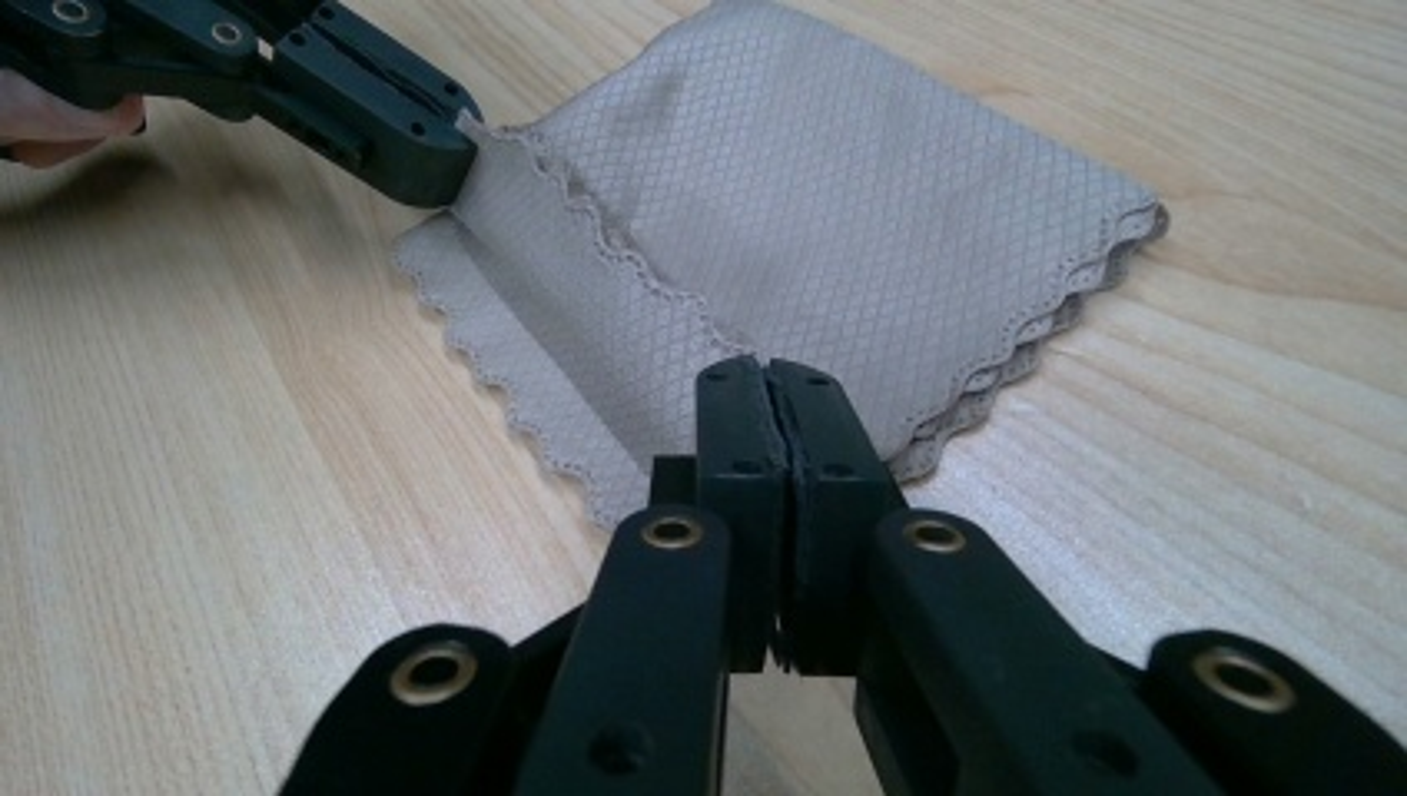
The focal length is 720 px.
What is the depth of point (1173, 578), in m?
0.108
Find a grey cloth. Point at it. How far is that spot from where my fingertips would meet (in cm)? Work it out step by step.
Where the fingertips would meet: pixel (759, 439), depth ≈ 11.2 cm
Grey cloth: pixel (768, 203), depth ≈ 15.2 cm
Ahead = object depth − fingertip depth = 15.2 − 11.2 = 4.0 cm
Right of the fingertips ≈ 0.5 cm
Down from the fingertips ≈ -4.7 cm
Straight-line distance = √(ahead² + right² + down²) = √(4.0² + 0.5² + (-4.7)²) = 6.2 cm
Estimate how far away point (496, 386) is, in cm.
14.9
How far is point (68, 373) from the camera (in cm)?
17.8
